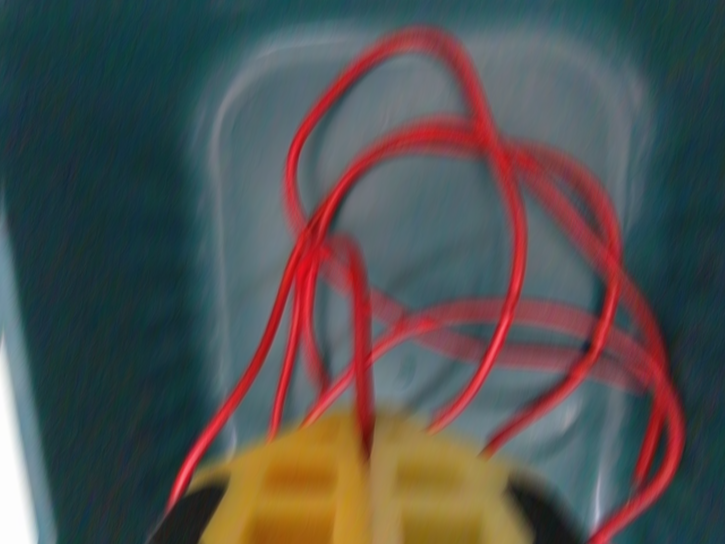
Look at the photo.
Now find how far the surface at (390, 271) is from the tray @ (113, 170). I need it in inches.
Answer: 3.3
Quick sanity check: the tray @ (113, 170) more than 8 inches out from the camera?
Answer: nope
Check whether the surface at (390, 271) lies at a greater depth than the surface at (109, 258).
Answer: yep
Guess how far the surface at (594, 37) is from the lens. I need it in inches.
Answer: 4.6
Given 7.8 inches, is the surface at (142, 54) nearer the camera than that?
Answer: yep
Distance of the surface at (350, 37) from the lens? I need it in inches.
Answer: 5.1
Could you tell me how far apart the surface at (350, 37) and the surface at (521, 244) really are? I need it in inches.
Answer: 3.0
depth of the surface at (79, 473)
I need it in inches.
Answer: 4.3
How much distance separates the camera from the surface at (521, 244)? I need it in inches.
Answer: 4.6
